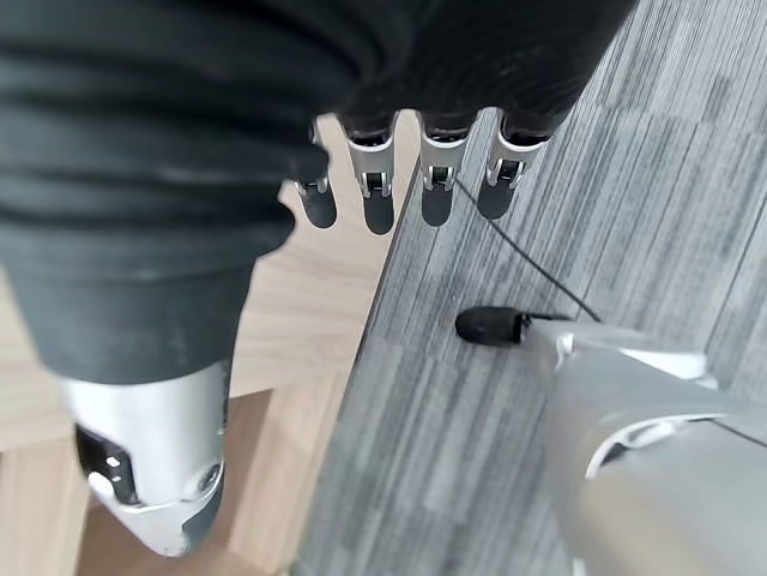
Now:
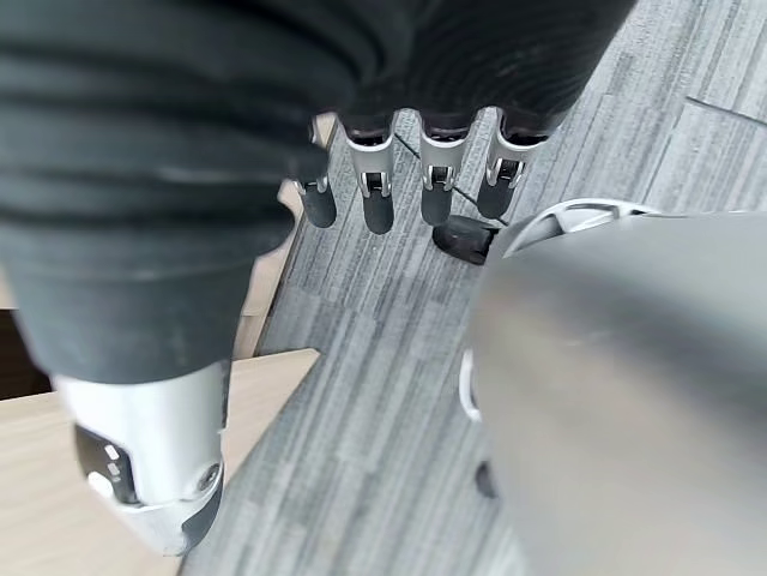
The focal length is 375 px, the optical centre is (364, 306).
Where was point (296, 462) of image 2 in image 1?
[385, 510]
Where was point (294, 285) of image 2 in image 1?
[377, 335]
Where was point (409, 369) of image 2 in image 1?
[494, 417]
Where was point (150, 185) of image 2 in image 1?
on the gripper
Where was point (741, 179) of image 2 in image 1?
out of view
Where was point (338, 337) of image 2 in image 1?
[421, 386]
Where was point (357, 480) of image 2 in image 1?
[446, 531]
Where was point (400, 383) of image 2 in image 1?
[487, 433]
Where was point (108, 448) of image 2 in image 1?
on the gripper
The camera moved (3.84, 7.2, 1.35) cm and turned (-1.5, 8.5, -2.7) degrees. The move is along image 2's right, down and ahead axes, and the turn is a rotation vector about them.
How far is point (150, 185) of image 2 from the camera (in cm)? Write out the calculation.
Same point in image 1: it moves with the camera, so can't triangulate
Estimated depth ≈ 4.5 cm
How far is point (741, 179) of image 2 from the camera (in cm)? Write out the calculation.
Same point in image 1: out of view, so can't triangulate
Estimated depth ≈ 56.2 cm
